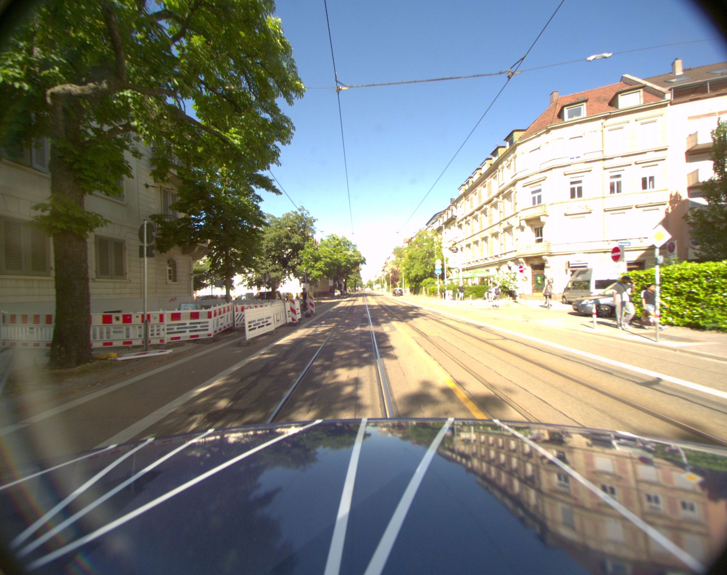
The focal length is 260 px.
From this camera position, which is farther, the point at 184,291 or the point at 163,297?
the point at 184,291

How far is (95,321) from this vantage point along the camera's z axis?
665cm

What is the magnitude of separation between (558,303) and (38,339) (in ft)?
98.4

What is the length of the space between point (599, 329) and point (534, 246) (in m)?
16.4

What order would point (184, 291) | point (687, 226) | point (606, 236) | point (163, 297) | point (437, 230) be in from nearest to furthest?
point (163, 297) < point (184, 291) < point (687, 226) < point (606, 236) < point (437, 230)

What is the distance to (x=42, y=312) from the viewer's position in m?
8.05

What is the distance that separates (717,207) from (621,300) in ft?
55.3

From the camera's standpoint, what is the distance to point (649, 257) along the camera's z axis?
67.9 ft

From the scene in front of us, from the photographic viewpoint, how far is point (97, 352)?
6708 mm

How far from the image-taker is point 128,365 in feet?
19.8

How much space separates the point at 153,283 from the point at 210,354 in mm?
7870

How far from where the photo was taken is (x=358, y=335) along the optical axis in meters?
9.03

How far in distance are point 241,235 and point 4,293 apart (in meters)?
6.68

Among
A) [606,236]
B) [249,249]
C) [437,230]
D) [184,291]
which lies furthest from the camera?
[437,230]

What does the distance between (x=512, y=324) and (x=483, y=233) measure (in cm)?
2528

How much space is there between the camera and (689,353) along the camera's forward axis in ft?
20.2

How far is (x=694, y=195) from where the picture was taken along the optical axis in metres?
19.7

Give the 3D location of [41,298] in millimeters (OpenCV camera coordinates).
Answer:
(-10239, 242, 8087)

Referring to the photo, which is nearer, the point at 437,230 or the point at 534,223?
the point at 534,223

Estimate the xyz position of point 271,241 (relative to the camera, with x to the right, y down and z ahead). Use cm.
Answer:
(-1175, -610, 3213)

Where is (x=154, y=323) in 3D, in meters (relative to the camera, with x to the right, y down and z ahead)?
(-5.89, 0.92, 7.16)

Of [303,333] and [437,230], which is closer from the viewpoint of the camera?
[303,333]

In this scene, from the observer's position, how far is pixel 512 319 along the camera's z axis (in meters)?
13.4
